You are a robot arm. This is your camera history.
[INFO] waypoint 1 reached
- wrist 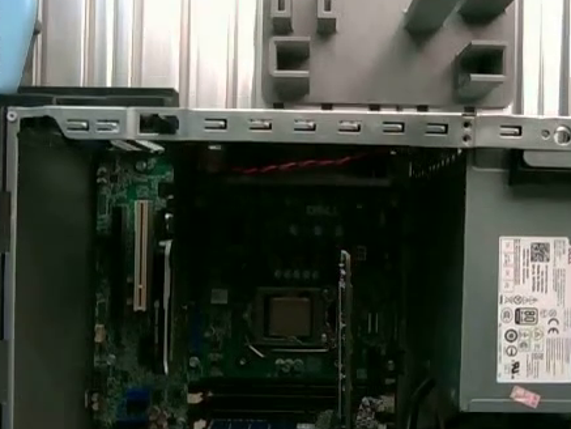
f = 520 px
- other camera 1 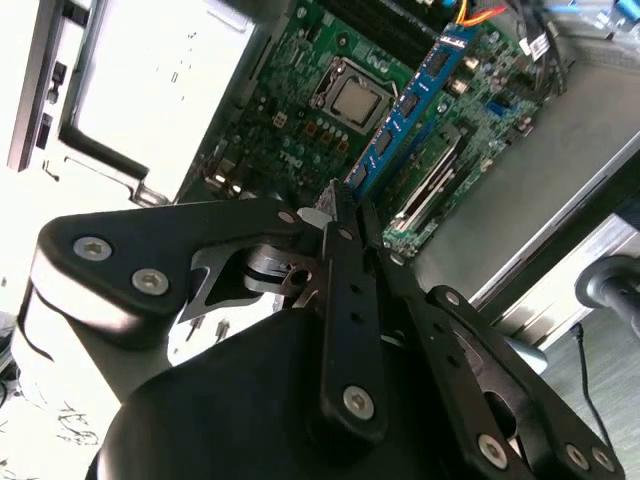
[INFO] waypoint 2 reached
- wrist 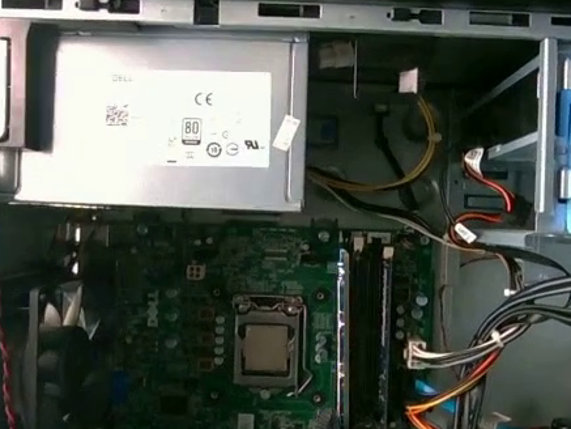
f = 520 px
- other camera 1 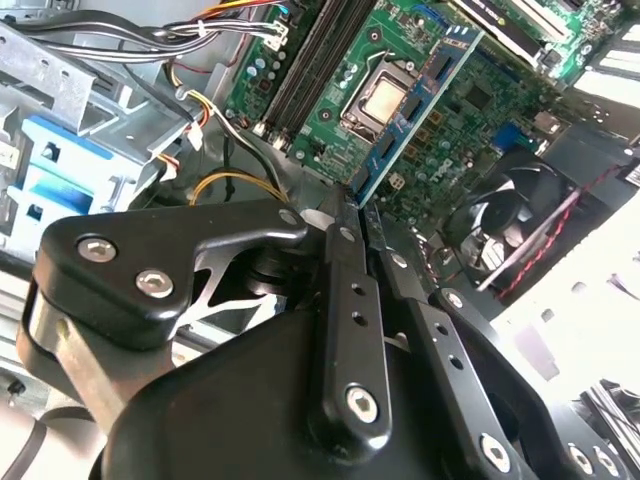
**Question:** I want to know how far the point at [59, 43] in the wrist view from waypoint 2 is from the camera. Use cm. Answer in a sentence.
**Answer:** The range from the camera to the point at [59, 43] in the wrist view from waypoint 2 is 24.0 cm.

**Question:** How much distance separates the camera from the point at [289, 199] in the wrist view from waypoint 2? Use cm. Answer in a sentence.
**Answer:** The estimated depth of the point at [289, 199] in the wrist view from waypoint 2 from the camera is 23.5 cm.

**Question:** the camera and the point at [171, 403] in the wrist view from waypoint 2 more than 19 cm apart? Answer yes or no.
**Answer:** yes

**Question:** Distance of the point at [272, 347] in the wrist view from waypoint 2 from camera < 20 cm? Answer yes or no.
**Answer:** no

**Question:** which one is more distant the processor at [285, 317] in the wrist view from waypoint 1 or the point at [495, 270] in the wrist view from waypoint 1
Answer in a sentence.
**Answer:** Given the processor at [285, 317] in the wrist view from waypoint 1 and the point at [495, 270] in the wrist view from waypoint 1, the farther one from the lens is the processor at [285, 317] in the wrist view from waypoint 1.

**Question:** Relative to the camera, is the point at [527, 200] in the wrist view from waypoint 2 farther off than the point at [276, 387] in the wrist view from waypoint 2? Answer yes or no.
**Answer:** no

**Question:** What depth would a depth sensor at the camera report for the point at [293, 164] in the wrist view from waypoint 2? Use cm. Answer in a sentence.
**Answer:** The distance from the camera to the point at [293, 164] in the wrist view from waypoint 2 is 23.5 cm.

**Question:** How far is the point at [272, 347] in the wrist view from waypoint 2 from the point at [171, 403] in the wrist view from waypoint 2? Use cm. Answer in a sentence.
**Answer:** The segment joining the point at [272, 347] in the wrist view from waypoint 2 and the point at [171, 403] in the wrist view from waypoint 2 has a length of 8.5 cm.

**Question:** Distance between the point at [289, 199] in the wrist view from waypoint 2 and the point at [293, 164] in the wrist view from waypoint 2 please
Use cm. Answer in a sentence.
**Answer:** The distance of the point at [289, 199] in the wrist view from waypoint 2 from the point at [293, 164] in the wrist view from waypoint 2 is about 1.6 cm.

